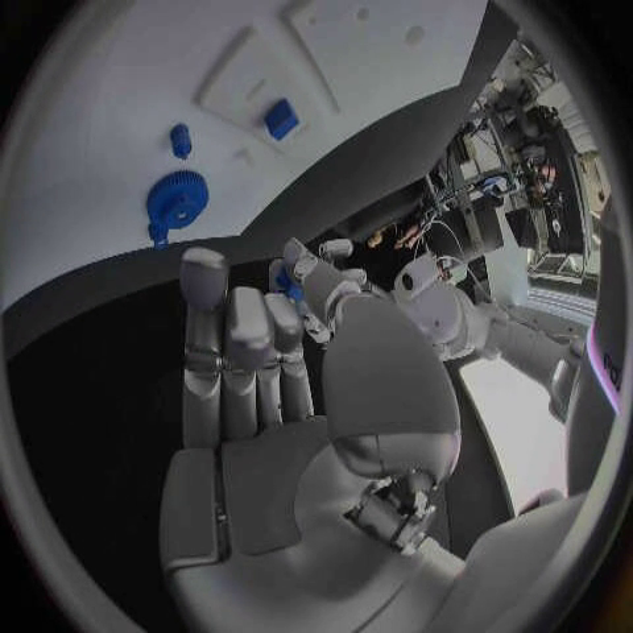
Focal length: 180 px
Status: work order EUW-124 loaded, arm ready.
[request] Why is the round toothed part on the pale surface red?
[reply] The round toothed part on the pale surface is blue, not red.
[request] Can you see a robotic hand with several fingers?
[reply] Yes, a grey one.
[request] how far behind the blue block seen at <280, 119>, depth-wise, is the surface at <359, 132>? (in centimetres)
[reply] 7.7 centimetres
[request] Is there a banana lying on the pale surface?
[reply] No, there isn't.
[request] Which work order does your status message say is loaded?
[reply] EUW-124
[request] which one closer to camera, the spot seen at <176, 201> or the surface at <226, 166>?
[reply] the spot seen at <176, 201>
